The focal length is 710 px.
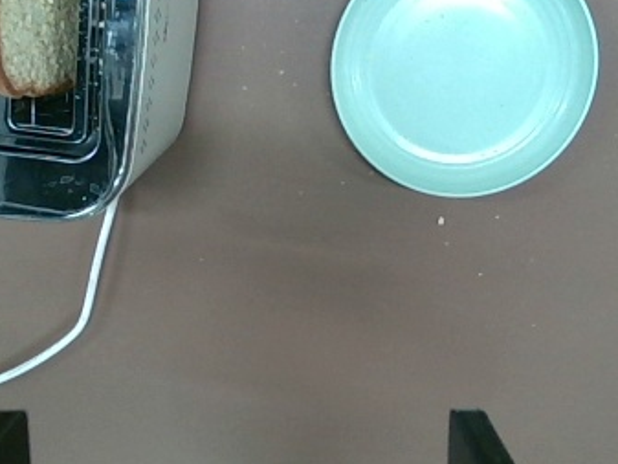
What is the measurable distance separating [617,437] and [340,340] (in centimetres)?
26.0

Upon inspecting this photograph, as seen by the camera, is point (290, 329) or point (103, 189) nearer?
point (103, 189)

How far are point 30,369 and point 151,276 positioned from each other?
14.7cm

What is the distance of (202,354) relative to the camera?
2.085 feet

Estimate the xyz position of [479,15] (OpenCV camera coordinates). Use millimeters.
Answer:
(129, -164, 529)

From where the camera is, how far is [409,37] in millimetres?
536

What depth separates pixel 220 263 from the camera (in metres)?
0.607

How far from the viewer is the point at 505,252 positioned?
59.8 centimetres

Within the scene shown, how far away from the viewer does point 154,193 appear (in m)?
0.588

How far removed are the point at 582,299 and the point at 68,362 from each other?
44.8 cm

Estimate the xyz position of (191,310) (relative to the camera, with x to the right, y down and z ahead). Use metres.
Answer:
(-0.102, 0.067, 0.622)

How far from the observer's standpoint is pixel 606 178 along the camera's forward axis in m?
0.576

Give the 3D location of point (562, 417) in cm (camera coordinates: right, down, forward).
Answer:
(22.1, 16.1, 64.7)

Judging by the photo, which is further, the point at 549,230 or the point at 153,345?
the point at 153,345

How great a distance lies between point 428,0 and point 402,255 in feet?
0.683

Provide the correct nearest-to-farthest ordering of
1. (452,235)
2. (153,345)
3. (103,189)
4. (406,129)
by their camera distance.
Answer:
(103,189) < (406,129) < (452,235) < (153,345)

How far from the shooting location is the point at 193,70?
0.554m

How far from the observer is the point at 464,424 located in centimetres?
15.3

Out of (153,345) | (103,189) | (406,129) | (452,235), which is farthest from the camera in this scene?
(153,345)

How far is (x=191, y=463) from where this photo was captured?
0.672 m

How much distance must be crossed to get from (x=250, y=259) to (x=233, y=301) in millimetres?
41

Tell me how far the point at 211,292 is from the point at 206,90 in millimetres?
174

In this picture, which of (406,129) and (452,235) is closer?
(406,129)
